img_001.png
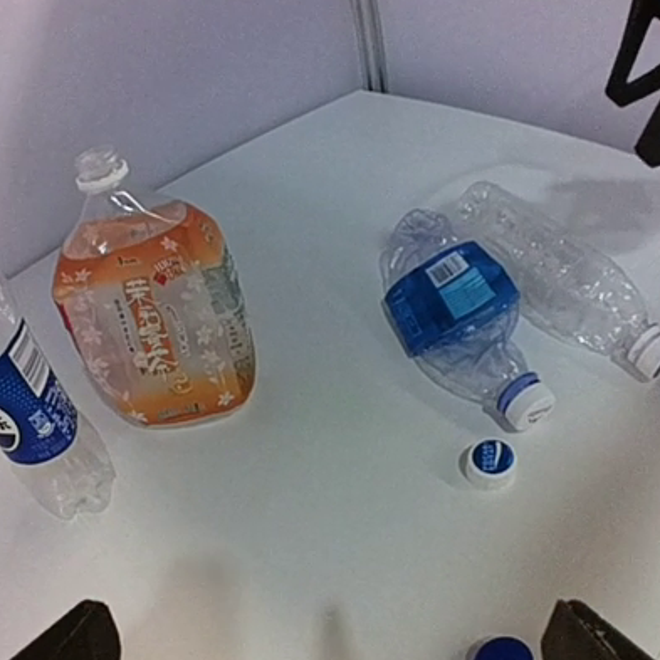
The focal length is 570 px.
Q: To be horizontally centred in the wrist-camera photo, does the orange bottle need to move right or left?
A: right
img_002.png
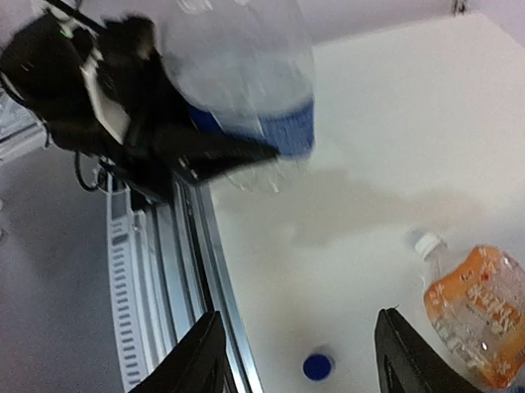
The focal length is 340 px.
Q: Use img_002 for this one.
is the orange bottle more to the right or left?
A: right
